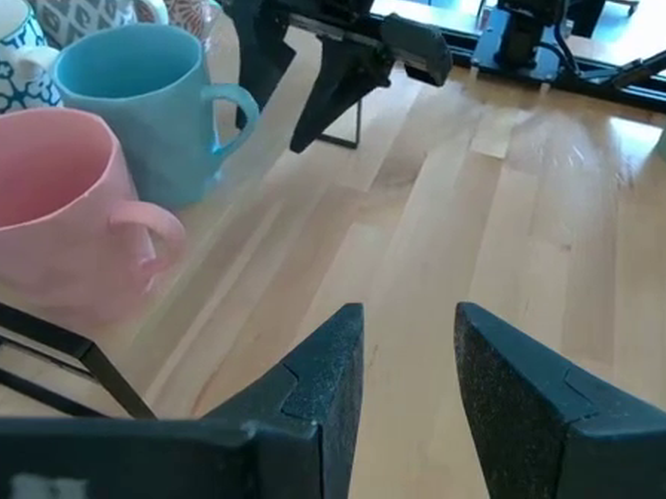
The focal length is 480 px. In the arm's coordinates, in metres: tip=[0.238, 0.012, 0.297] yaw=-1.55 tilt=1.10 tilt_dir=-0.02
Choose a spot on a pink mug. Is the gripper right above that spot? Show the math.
Pink mug: pixel (23, 192)
Going straight down, the gripper lands: below the image
Offset right in the image ≈ -0.185 m
Offset up in the image ≈ 0.130 m
Image right, in the arm's axes = (cos(yaw), sin(yaw)) = (cos(-1.55), sin(-1.55)) = (0.021, -1.000)
Image up, in the arm's axes = (-sin(yaw), cos(yaw)) = (1.000, 0.021)
Move = offset right × image right + offset up × image up = -0.185 × (0.021, -1.000) + 0.130 × (1.000, 0.021) = (0.126, 0.188) m
New position = tip + move = (0.238, 0.012) + (0.126, 0.188) = (0.364, 0.200) m
Length of the move = √(0.126² + 0.188²) = 0.226 m
Lined up (within 0.02 m)? 0.226 ≥ 0.02, so no
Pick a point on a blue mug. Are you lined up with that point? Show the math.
Blue mug: pixel (168, 122)
Going straight down, the gripper lands: below the image
Offset right in the image ≈ -0.117 m
Offset up in the image ≈ 0.175 m
Image right, in the arm's axes = (cos(yaw), sin(yaw)) = (cos(-1.55), sin(-1.55)) = (0.021, -1.000)
Image up, in the arm's axes = (-sin(yaw), cos(yaw)) = (1.000, 0.021)
Move = offset right × image right + offset up × image up = -0.117 × (0.021, -1.000) + 0.175 × (1.000, 0.021) = (0.173, 0.121) m
New position = tip + move = (0.238, 0.012) + (0.173, 0.121) = (0.411, 0.133) m
Length of the move = √(0.173² + 0.121²) = 0.211 m
Lined up (within 0.02 m)? 0.211 ≥ 0.02, so no
